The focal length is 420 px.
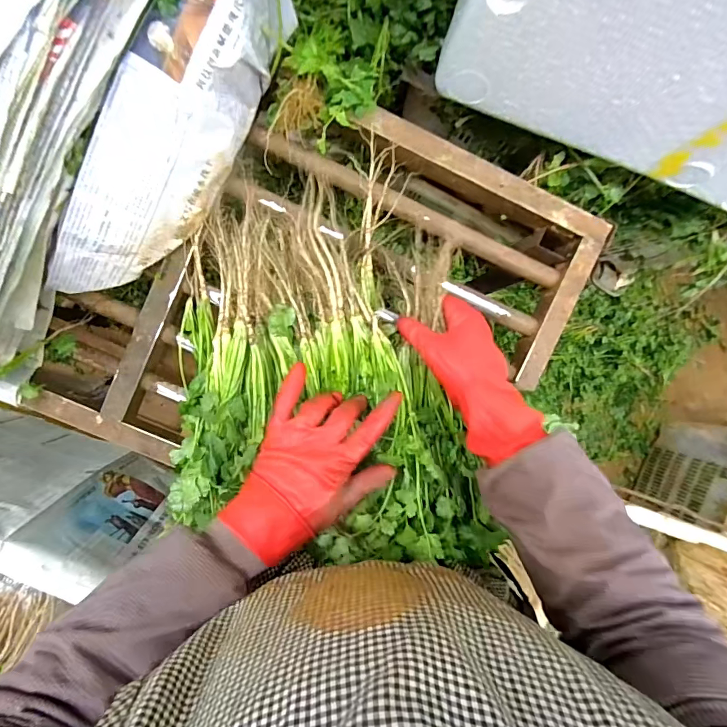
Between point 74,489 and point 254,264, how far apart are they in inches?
18.48

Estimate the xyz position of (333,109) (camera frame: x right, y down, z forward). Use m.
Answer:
(-0.032, -0.260, 0.444)

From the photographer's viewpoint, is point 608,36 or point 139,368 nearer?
point 608,36

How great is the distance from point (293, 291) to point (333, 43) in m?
0.300

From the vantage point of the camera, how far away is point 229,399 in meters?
0.402

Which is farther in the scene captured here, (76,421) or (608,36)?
(76,421)

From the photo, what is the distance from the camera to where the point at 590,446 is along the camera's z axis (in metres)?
1.386

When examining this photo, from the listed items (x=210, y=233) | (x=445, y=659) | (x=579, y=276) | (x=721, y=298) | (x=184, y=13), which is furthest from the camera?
(x=721, y=298)

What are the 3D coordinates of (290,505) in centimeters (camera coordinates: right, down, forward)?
(-6.2, 12.0, 33.9)

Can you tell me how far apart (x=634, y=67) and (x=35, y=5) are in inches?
18.29

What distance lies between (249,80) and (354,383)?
0.986 ft

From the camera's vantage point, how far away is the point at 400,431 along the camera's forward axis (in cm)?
39.6

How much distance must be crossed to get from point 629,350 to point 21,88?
5.037ft

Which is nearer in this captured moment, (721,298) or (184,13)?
(184,13)

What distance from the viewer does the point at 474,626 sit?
206 millimetres

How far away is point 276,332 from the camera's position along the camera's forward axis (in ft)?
1.297

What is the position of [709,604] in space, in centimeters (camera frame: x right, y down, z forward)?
(67.9, 47.9, 83.0)

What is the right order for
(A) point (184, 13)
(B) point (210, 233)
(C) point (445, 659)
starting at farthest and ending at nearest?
(B) point (210, 233)
(A) point (184, 13)
(C) point (445, 659)

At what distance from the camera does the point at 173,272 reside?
0.440 meters

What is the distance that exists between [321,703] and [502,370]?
0.970ft

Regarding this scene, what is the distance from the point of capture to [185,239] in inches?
17.03

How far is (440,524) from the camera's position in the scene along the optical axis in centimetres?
40.8

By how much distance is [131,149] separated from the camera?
1.191 feet
